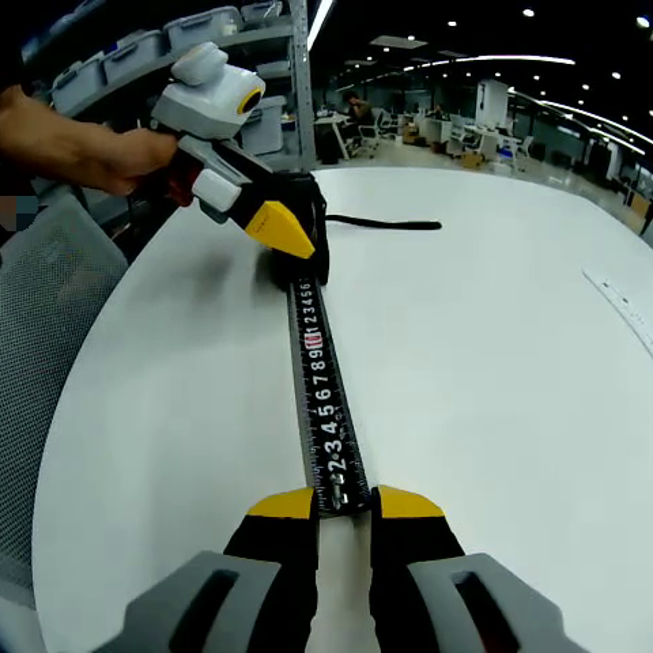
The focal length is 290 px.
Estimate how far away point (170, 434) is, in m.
0.146
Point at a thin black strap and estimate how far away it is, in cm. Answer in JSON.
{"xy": [416, 225], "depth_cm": 30.7}
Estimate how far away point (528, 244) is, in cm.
30.0
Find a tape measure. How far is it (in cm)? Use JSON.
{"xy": [332, 455], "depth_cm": 12.2}
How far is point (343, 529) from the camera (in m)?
0.114
